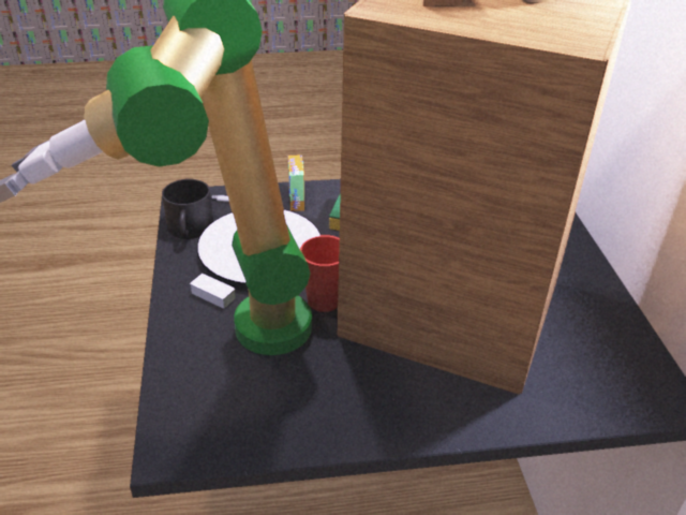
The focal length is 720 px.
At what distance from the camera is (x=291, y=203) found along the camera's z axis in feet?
4.82

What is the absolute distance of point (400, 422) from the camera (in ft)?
3.50

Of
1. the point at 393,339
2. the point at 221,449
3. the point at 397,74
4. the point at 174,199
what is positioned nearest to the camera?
the point at 397,74

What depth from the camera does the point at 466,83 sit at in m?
0.85

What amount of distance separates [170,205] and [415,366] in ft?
1.82

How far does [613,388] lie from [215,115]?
72.7cm

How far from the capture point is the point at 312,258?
1.25 m

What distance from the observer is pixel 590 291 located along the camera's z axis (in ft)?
4.28

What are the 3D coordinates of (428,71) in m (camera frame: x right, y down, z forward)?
(0.102, -0.223, 0.866)

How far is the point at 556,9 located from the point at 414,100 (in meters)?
0.21

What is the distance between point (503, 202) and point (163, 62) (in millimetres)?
447

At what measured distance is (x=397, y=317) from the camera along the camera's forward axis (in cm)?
112.2

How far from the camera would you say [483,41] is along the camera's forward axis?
0.82 metres

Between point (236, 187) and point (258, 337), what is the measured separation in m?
0.27

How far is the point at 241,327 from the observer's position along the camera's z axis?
1.16 metres

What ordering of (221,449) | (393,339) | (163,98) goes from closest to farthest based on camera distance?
(163,98) < (221,449) < (393,339)

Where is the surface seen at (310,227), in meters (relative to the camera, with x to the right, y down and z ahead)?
(-0.063, -0.057, 1.404)

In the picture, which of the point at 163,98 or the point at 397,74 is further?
the point at 397,74

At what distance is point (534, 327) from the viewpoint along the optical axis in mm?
1025

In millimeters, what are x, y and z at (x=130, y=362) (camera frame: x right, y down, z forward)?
(-650, 319, 2210)

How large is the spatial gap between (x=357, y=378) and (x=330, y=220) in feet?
1.29

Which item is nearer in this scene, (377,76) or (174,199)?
(377,76)

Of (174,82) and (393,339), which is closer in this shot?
(174,82)
